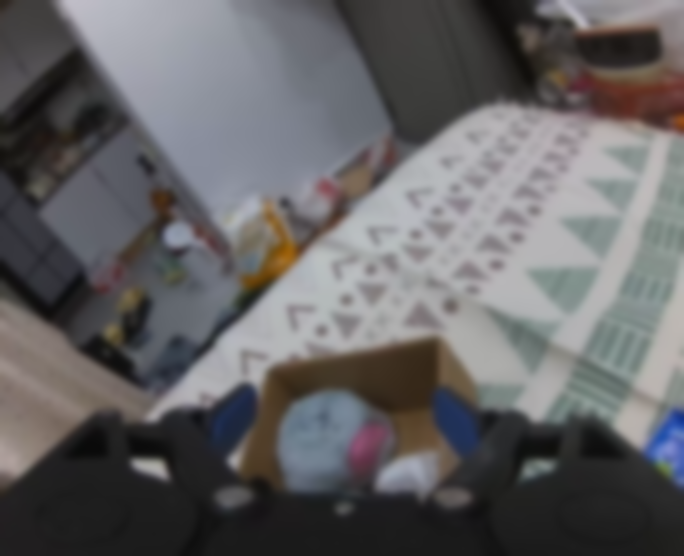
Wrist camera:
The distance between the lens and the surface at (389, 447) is 26.9 centimetres.
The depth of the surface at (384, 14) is 113.8 centimetres.
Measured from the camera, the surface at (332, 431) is 25.2 centimetres away.
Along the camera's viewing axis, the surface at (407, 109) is 148.8 centimetres out.
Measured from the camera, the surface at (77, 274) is 239.7 centimetres away.
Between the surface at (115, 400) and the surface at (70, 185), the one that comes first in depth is the surface at (115, 400).
